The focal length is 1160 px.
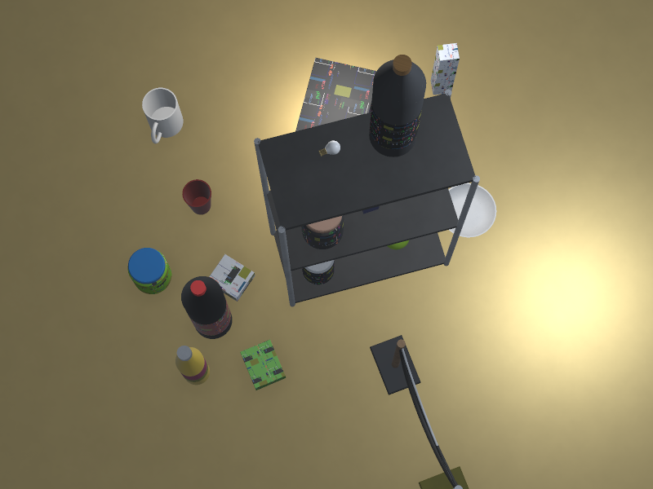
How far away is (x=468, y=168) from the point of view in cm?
213.5

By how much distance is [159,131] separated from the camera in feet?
9.030

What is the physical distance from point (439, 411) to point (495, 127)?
69.9 centimetres

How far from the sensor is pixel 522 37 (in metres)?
2.855

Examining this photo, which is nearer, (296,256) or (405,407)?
(296,256)

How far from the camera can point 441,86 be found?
2.771 m

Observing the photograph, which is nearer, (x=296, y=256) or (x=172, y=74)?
(x=296, y=256)

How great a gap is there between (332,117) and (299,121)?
0.259ft

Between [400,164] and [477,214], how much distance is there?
63.0cm

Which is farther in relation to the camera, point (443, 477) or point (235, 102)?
point (235, 102)

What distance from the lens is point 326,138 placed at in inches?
84.74

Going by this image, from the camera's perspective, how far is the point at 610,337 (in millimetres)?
2646

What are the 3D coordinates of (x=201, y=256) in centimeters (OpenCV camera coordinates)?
(-29.1, 2.7, 270.5)

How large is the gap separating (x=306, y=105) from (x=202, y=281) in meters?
0.565

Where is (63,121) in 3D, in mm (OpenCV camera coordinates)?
(-633, -297, 2800)

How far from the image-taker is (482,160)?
2.767m

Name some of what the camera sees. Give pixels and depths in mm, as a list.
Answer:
- bottle (397, 106): 1917 mm
- cup (197, 196): 2735 mm

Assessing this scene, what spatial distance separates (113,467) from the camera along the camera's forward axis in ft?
8.435
